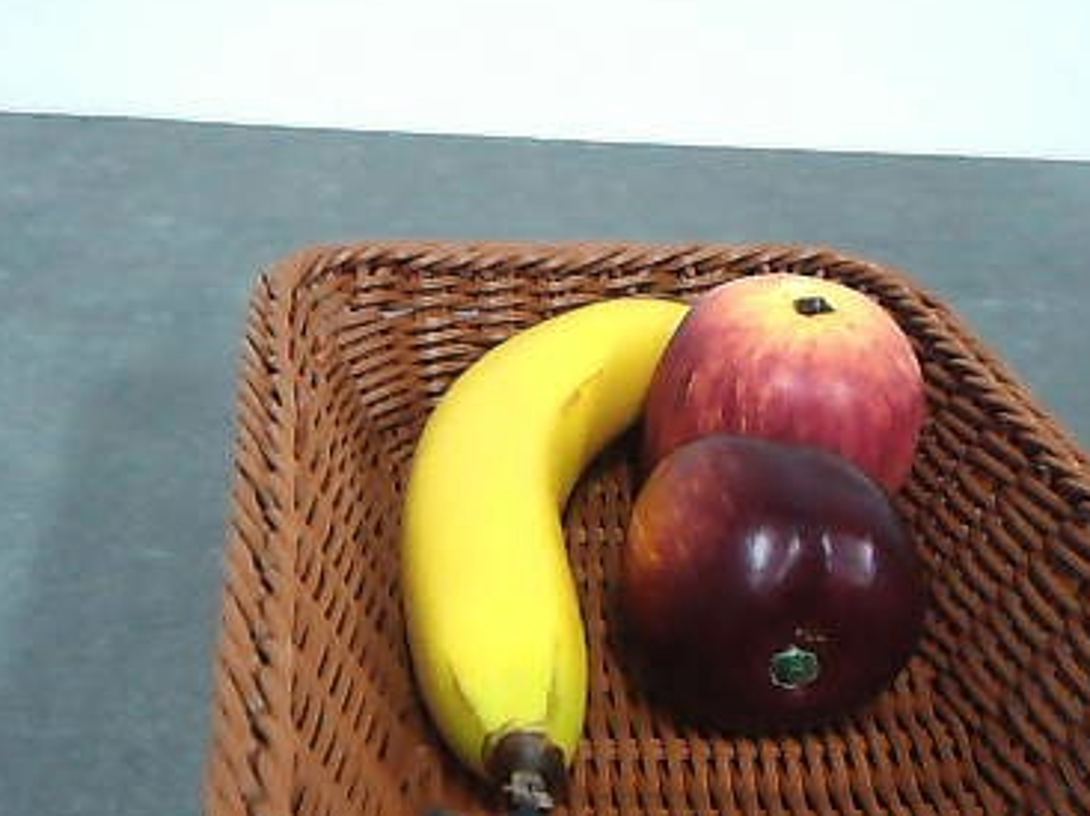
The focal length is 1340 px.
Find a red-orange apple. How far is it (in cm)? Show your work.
Pixel: (791, 366)
Opposite edges: (659, 360), (925, 391)
Size in pixels = sqrt((925 - 659)^2 + (391 - 360)^2) = 268 px
Real size: about 6.6 cm
Depth = focal length * real size / size in pixels = 1340 * 6.6 / 268 = 33.0 cm
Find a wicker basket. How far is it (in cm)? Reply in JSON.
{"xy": [310, 701], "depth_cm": 23.8}
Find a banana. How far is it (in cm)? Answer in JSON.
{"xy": [509, 529], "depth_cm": 29.5}
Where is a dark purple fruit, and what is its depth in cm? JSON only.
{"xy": [770, 583], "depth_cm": 27.4}
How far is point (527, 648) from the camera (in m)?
0.262
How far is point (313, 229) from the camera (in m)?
0.576
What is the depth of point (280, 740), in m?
0.214
